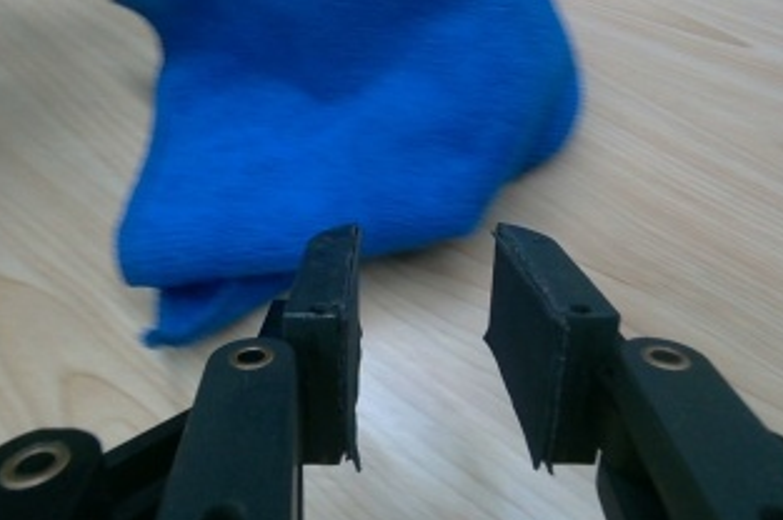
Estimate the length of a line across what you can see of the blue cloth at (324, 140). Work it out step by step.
Real size ≈ 14.4 cm
Edges: (151, 140), (561, 140)
Size in the image = 561 − 151 = 410 px
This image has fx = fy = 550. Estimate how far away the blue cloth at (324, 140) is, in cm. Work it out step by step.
Depth = focal length × real size ÷ size in the image = 550 × 14.4 ÷ 410 = 19.3 cm
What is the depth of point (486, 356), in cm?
15.5
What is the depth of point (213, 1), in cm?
18.3
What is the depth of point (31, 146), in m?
0.218
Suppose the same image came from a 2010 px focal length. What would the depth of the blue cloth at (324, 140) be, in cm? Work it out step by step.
Depth = focal length × real size ÷ size in the image = 2010 × 14.4 ÷ 410 = 70.6 cm
